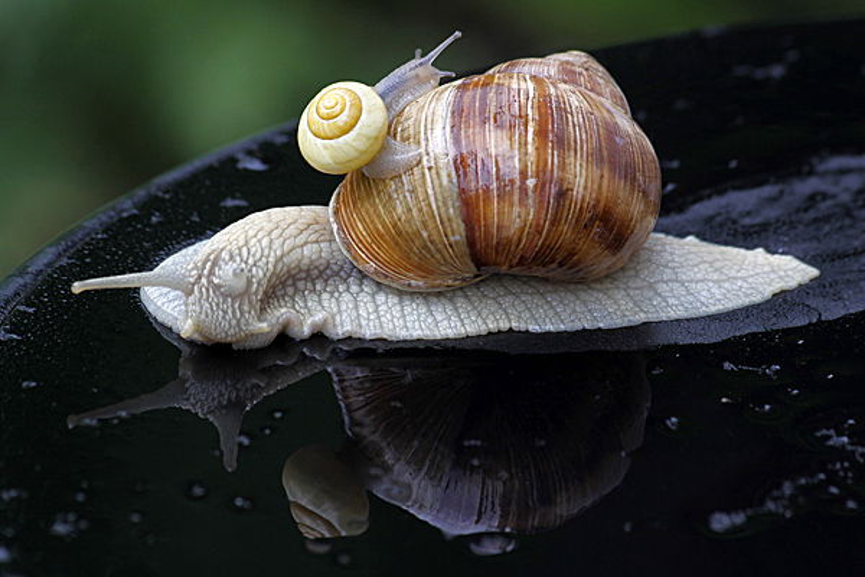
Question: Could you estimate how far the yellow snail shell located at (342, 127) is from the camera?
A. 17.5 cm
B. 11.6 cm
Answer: A

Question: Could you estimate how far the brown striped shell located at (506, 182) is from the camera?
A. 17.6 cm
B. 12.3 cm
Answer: A

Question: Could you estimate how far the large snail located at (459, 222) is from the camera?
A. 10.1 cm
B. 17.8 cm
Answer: B

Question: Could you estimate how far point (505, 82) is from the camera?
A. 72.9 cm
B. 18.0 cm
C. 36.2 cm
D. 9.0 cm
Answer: B

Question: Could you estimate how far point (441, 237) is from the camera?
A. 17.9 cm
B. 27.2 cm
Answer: A

